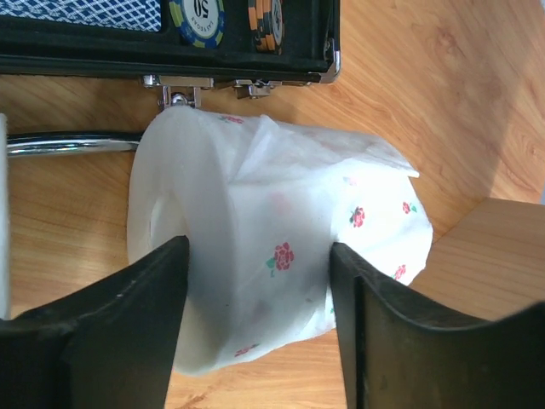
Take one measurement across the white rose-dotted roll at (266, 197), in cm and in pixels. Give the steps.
Real span ≈ 9.3 cm
Endpoints: (236, 116), (317, 335)
Apparent span = √((317 − 236)² + (335 − 116)²) = 233 px
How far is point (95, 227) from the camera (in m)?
0.188
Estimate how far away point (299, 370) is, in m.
0.299
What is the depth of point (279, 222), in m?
0.128
